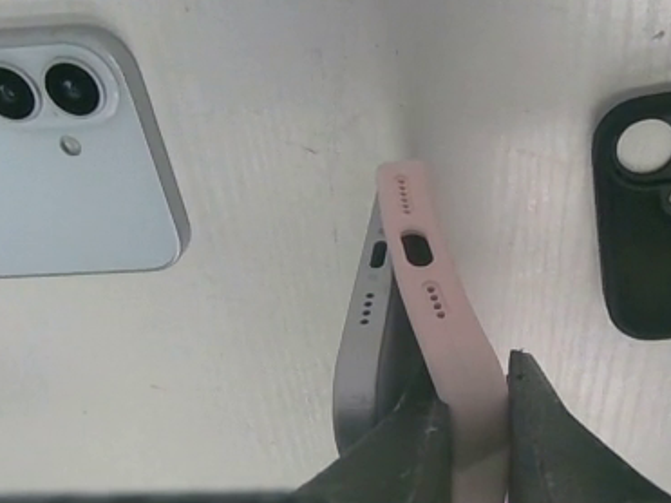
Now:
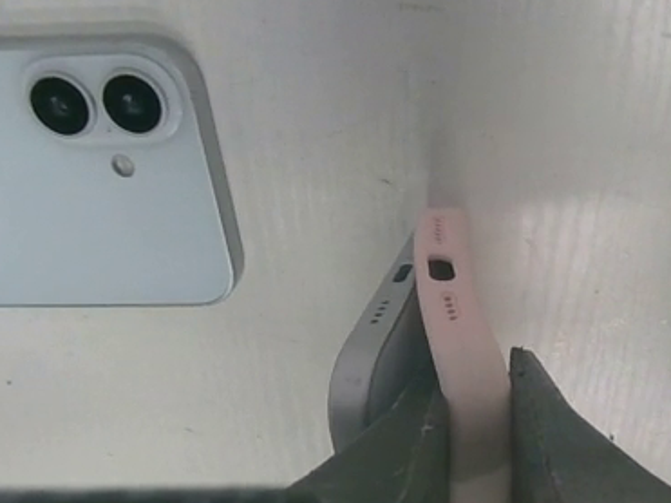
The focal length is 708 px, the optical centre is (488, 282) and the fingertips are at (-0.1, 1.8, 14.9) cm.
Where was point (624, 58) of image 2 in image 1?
[515, 30]
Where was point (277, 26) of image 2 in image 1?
[199, 13]
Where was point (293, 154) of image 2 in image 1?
[226, 129]
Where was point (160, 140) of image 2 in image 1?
[101, 120]
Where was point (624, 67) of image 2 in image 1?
[516, 38]
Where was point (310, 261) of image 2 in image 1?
[250, 226]
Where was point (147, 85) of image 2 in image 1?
[84, 72]
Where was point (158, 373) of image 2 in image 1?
[120, 335]
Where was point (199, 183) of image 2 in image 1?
[141, 159]
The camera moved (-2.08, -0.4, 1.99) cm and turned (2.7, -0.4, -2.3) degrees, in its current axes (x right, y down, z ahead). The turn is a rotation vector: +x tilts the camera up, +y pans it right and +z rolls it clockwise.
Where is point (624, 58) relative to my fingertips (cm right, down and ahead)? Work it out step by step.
In image 1: (515, 30)
Lens distortion: small
With the camera's turn undone = (515, 30) rotated by (-2.7, 0.4, 2.3) degrees = (529, 68)
Parallax in x = 529 − 624 = -95 px
Pixels from centre = 529 − 488 = 41 px
Depth = (focal length × move right − pixels from centre × move ahead) / parallax = (708 × (-2.08) − 41 × 1.99) / (-95) = (-1472.64 − 81.59) / (-95) = -1554.23 / (-95) = 16.4 cm
Right of the camera = (x − centre x) × depth / focal length = (624 − 488) × 16.4 / 708 = 3.2 cm
Down from the camera = (y − centre y) × depth / focal length = (58 − 282) × 16.4 / 708 = -5.2 cm
Offset = (right, down, depth) − fingertips = (3.2, -5.2, 16.4) − (-0.1, 1.8, 14.9) = (3.3, -7.0, 1.5) cm
Is that point where the fingertips would close? no
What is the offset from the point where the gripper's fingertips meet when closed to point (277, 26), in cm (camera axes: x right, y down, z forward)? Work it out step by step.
In image 1: (199, 13)
Lens distortion: small
With the camera's turn undone = (199, 13) rotated by (-2.7, 0.4, 2.3) degrees = (220, 40)
Parallax in x = 220 − 277 = -57 px
Pixels from centre = 220 − 488 = -268 px
Depth = (focal length × move right − pixels from centre × move ahead) / parallax = (708 × (-2.08) − (-268) × 1.99) / (-57) = (-1472.64 − (-533.32)) / (-57) = -939.32 / (-57) = 16.5 cm
Right of the camera = (x − centre x) × depth / focal length = (277 − 488) × 16.5 / 708 = -4.9 cm
Down from the camera = (y − centre y) × depth / focal length = (26 − 282) × 16.5 / 708 = -6.0 cm
Offset = (right, down, depth) − fingertips = (-4.9, -6.0, 16.5) − (-0.1, 1.8, 14.9) = (-4.8, -7.8, 1.6) cm
Is that point where the fingertips would close? no
